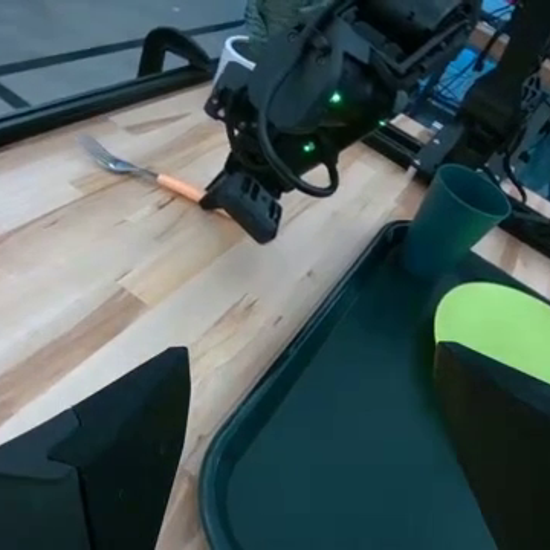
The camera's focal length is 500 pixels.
- lateral correction for the dark cup located at (x=463, y=208): Right.
